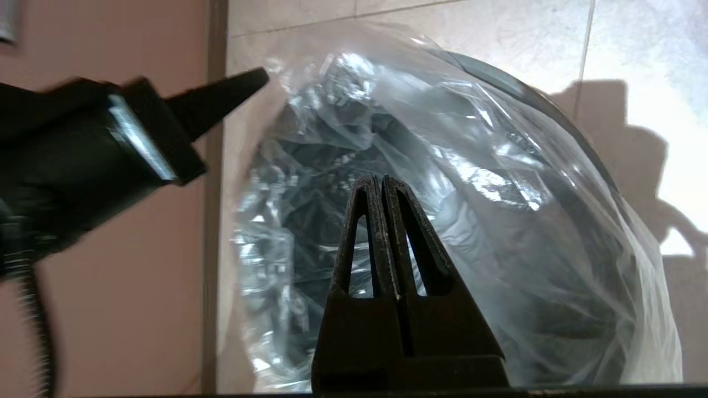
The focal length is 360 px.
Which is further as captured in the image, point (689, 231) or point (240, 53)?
point (240, 53)

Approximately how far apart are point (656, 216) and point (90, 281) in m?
0.77

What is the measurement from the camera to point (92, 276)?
0.58 m

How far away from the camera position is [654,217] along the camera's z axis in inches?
13.64

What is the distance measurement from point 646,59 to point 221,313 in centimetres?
80.6

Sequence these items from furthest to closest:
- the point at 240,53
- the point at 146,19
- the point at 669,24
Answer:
the point at 240,53 > the point at 146,19 > the point at 669,24

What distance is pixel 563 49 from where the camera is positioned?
38.2cm

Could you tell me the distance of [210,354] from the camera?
30.88 inches

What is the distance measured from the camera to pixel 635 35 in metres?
0.35

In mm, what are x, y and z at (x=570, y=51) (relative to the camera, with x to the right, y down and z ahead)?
(232, -161, 378)

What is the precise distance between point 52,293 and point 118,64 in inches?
14.43

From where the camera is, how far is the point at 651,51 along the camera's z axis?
0.34m

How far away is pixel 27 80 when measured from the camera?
0.48m

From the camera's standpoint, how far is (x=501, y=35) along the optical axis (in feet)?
1.37

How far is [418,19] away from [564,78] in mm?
202

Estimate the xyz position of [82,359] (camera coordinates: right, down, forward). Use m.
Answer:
(-0.447, 0.261, 0.585)

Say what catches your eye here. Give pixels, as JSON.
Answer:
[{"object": "bin", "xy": [558, 118]}]
